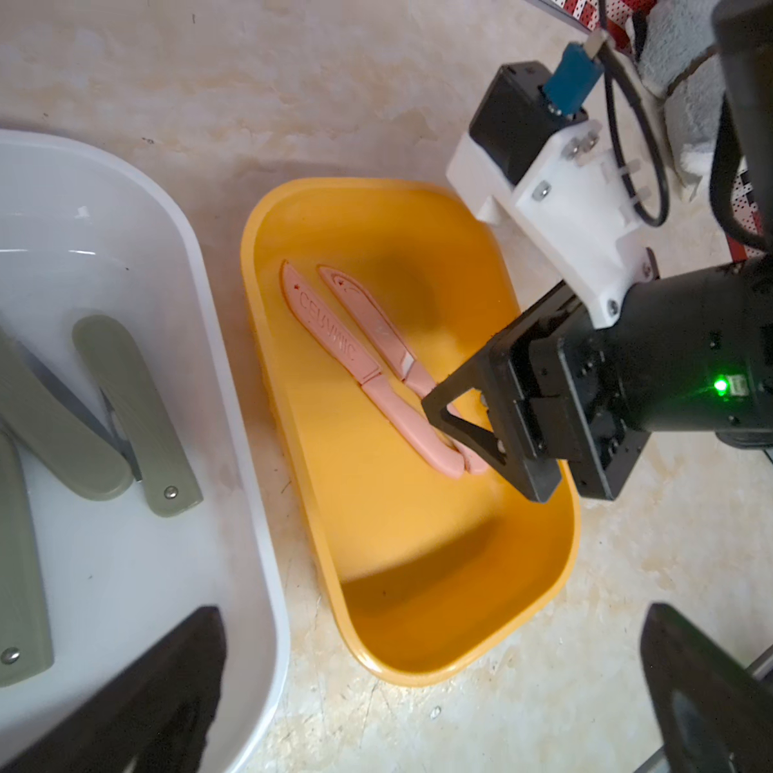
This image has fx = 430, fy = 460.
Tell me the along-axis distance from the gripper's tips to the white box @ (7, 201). 13.6 centimeters.
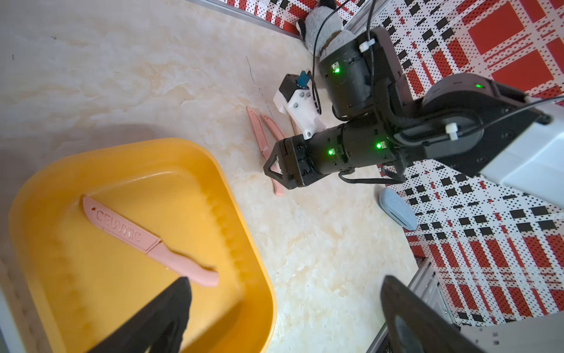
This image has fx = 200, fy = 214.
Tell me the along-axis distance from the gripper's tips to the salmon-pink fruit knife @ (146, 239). 11.1 centimeters.
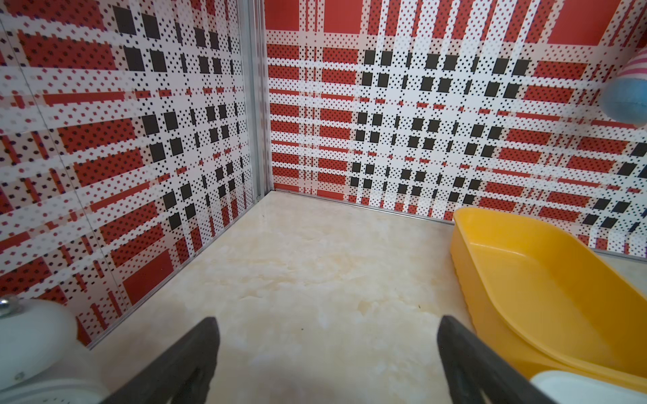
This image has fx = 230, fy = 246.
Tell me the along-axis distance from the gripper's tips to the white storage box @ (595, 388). 2.1 centimeters.
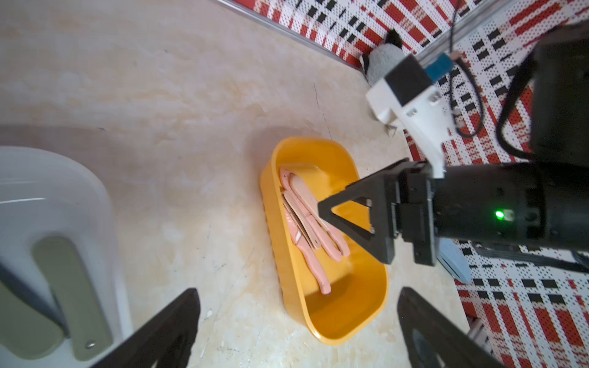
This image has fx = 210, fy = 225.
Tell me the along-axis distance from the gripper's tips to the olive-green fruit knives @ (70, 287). 5.2 centimeters.
